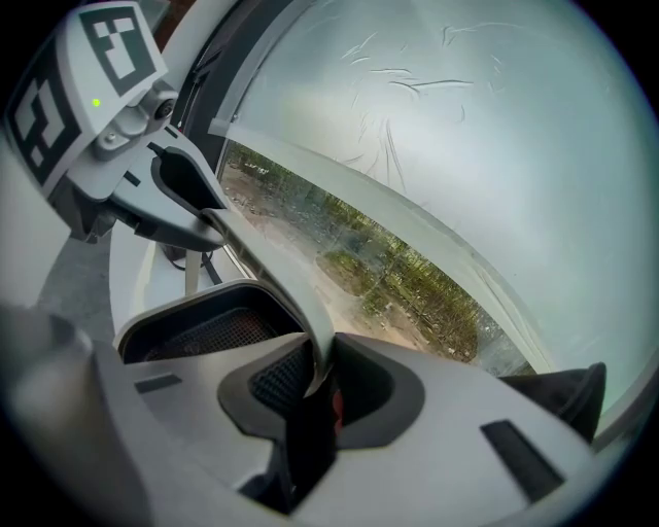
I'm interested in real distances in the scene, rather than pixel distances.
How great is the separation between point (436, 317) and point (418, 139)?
320 millimetres

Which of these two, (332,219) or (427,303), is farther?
(332,219)

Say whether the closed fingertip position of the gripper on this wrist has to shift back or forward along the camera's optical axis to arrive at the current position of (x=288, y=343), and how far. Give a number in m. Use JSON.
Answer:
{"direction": "back", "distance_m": 0.021}

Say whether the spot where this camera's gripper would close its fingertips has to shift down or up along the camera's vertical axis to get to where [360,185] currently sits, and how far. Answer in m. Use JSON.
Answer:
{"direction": "up", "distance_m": 0.157}

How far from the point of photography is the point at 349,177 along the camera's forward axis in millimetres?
209

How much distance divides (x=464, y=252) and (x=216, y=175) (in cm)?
67.6

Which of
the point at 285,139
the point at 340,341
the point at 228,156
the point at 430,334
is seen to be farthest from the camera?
the point at 228,156

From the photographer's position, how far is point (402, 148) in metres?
0.165

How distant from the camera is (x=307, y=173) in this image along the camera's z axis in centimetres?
24.1

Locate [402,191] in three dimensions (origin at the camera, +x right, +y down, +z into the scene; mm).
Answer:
(94, -87, 179)

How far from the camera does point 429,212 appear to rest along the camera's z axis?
16.8cm

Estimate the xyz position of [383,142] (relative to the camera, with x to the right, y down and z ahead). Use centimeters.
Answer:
(7.4, -15.9, 17.4)

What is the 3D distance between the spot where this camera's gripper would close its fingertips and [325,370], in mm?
27

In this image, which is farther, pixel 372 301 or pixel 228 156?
pixel 228 156

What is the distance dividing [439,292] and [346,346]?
0.269 m

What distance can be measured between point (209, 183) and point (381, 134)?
0.217 metres

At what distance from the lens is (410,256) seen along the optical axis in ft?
0.917

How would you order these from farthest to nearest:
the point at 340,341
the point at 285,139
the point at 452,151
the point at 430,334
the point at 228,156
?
the point at 228,156, the point at 430,334, the point at 285,139, the point at 452,151, the point at 340,341

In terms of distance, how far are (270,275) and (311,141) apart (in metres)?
0.246

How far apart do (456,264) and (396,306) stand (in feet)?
0.613

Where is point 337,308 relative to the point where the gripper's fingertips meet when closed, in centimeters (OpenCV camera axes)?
(3.1, 7.8, 30.3)

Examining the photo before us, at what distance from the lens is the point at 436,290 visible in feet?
0.869

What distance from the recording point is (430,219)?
0.555 ft

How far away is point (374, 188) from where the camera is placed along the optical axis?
0.196 meters

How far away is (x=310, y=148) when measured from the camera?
0.230m

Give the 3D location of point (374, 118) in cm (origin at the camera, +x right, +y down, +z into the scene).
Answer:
(6.5, -20.0, 17.0)

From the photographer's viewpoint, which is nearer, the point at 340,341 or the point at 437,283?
the point at 340,341
